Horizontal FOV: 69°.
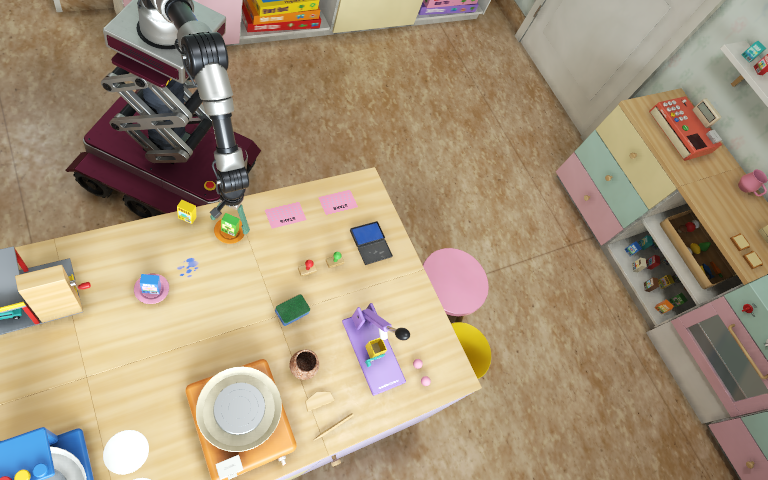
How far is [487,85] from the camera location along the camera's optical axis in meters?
3.502

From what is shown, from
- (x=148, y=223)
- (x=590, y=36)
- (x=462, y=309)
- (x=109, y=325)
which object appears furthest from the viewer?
(x=590, y=36)

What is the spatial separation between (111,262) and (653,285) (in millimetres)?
2536

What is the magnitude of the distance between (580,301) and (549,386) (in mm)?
524

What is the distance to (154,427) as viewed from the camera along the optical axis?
5.031 feet

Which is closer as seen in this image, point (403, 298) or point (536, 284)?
point (403, 298)

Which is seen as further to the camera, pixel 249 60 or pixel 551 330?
pixel 249 60

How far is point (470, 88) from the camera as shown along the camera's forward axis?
344.9cm

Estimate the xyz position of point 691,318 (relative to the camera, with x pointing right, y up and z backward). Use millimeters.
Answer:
(1460, -373, -2657)

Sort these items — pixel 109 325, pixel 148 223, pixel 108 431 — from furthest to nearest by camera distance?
1. pixel 148 223
2. pixel 109 325
3. pixel 108 431

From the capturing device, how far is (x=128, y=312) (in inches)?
65.15

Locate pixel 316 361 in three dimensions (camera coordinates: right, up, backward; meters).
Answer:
(-0.201, -0.362, -1.666)

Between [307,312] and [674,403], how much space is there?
206.3 centimetres

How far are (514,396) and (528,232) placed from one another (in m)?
0.913

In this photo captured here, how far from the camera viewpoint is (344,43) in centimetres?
333.7

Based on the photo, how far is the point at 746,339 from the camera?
2.438 meters

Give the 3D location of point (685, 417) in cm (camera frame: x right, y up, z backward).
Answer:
(149.5, -88.0, -277.5)

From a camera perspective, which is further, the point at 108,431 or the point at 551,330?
the point at 551,330

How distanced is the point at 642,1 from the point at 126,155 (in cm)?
263.8

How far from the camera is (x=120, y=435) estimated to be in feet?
4.927

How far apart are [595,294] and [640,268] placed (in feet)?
0.895

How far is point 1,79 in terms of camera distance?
262.7 cm

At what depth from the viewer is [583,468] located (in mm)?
2511
